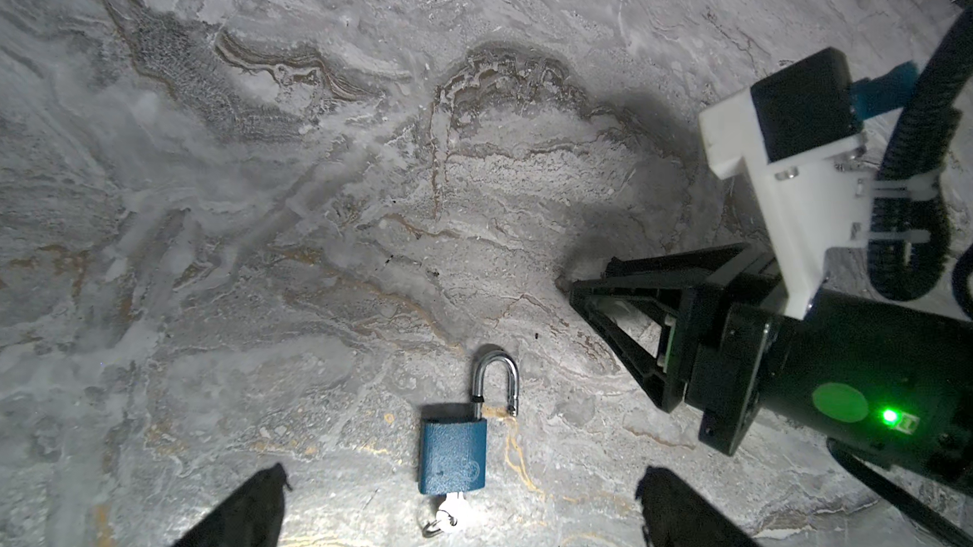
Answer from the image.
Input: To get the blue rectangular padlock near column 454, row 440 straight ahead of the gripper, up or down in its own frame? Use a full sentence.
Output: In the end effector's frame, the vertical direction toward the blue rectangular padlock near column 454, row 440 is down.
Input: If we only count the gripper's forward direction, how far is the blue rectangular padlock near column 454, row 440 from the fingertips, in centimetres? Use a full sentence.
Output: Along where the gripper points, the separation between its tips and the blue rectangular padlock near column 454, row 440 is 8.5 cm.
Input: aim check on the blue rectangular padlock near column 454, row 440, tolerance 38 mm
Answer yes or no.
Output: no
